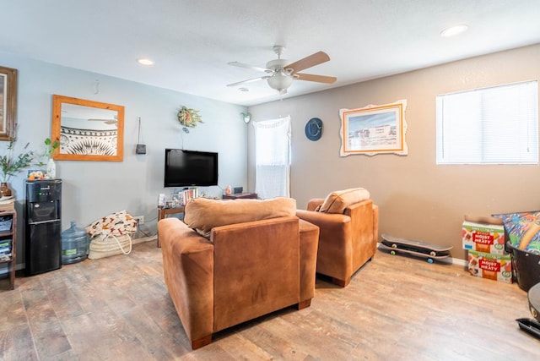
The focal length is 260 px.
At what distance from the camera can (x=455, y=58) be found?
3.02 meters

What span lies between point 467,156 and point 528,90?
826 mm

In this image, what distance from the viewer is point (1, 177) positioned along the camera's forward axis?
2.88 metres

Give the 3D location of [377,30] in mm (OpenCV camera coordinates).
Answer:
(984, -1366, 2412)

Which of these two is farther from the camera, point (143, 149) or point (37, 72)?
point (143, 149)

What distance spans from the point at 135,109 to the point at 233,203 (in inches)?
115

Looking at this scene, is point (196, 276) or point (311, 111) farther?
point (311, 111)

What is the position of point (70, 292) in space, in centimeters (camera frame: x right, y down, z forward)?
(-183, 102, 242)

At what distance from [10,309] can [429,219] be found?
429cm

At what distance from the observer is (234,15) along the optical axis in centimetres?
218

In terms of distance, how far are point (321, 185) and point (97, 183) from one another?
3291mm

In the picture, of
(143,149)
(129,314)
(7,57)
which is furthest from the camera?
(143,149)

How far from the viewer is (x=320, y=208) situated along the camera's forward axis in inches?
109

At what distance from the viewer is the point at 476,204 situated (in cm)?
300

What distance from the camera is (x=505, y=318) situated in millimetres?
1976

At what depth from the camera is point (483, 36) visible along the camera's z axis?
8.20ft

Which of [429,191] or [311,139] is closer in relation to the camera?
[429,191]

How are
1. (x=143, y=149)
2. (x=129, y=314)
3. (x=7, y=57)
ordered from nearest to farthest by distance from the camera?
(x=129, y=314)
(x=7, y=57)
(x=143, y=149)

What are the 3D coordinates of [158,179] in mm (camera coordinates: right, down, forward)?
(-1775, -13, 4188)

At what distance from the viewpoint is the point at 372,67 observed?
10.8 feet

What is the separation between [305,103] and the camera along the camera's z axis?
4555 mm

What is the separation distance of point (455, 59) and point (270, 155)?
3073 mm

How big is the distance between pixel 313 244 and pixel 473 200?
2.18 m
